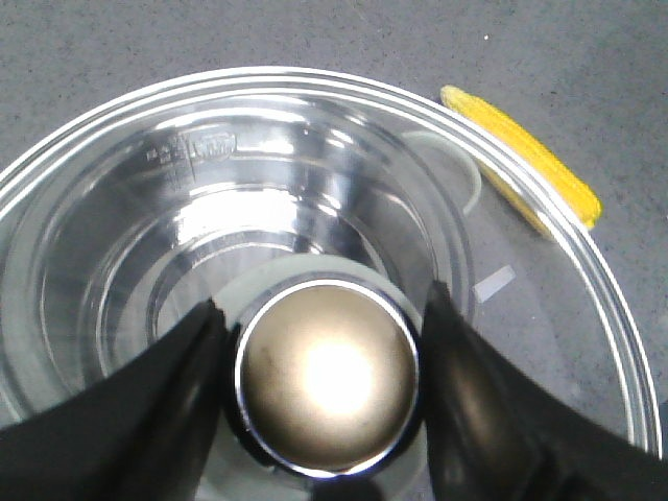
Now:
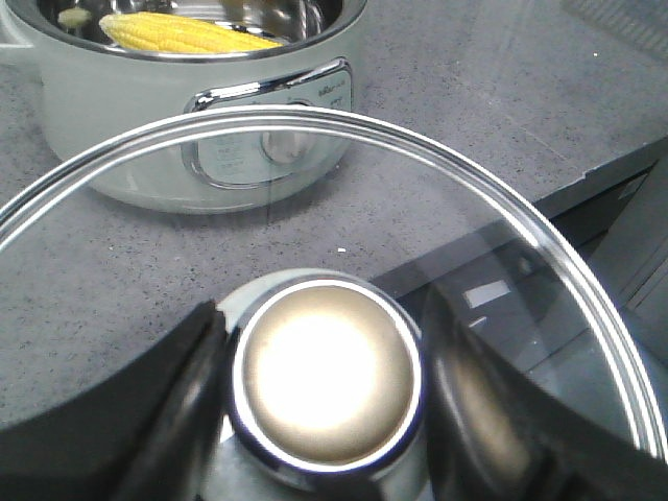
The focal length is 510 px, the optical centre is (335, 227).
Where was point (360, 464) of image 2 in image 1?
moved
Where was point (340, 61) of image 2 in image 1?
hidden
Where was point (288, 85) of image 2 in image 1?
hidden
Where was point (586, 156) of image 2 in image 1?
out of view
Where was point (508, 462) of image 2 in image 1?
on the gripper
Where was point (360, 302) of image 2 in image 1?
moved
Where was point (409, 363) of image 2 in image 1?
moved
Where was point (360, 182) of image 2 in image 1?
hidden
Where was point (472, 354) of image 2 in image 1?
on the gripper
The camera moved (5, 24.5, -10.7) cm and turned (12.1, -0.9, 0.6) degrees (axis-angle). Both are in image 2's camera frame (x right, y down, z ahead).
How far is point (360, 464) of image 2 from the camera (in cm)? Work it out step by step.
Match in image 1: it moved, so can't triangulate
Depth by eye ≈ 9.4 cm
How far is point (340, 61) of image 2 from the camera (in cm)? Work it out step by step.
Match in image 1: hidden, so can't triangulate
Depth by eye ≈ 32.7 cm
